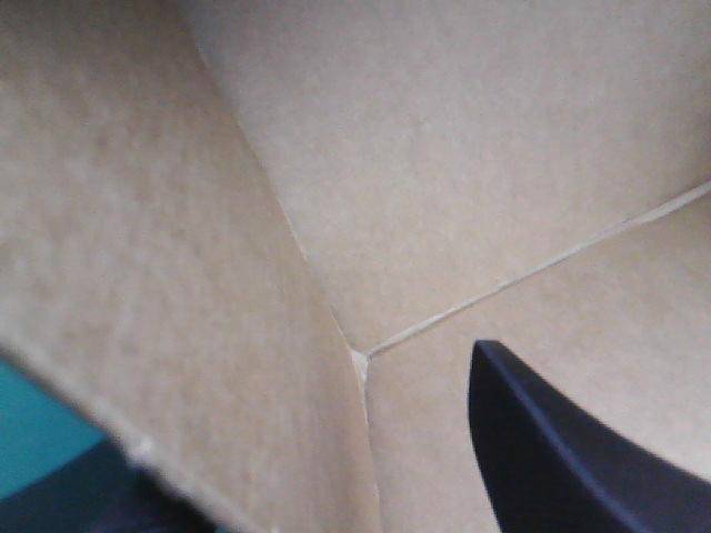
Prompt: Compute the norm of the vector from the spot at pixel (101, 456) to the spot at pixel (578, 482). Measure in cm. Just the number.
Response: 6.2

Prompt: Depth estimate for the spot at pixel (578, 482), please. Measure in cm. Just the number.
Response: 6.9

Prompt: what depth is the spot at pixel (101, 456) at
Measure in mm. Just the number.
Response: 75

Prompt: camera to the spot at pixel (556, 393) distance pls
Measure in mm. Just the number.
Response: 93

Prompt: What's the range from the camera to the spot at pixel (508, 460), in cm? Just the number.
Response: 9.6

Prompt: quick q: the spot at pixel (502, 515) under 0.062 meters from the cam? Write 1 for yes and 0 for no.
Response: 0

